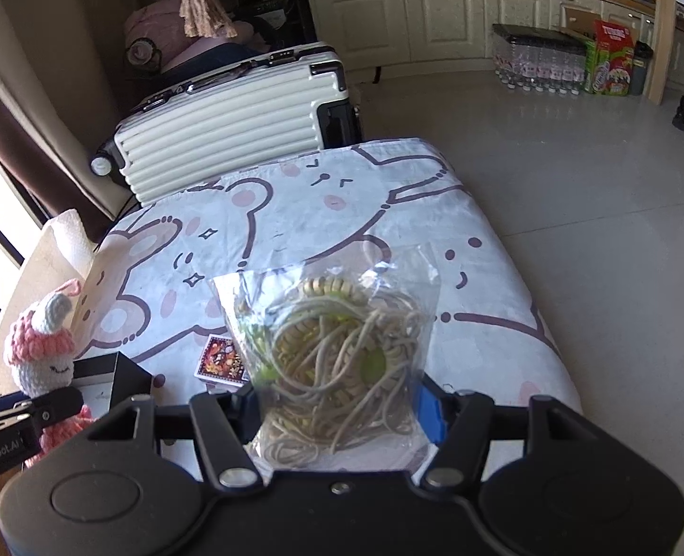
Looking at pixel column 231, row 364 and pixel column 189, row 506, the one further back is pixel column 231, row 364.
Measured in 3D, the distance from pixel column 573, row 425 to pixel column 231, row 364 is 14.0 inches.
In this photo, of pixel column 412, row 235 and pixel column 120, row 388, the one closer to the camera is pixel column 120, row 388.
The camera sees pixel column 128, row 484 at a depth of 1.8 inches.
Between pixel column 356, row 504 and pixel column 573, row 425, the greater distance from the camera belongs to pixel column 573, row 425.
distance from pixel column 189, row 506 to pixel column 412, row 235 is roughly 17.7 inches
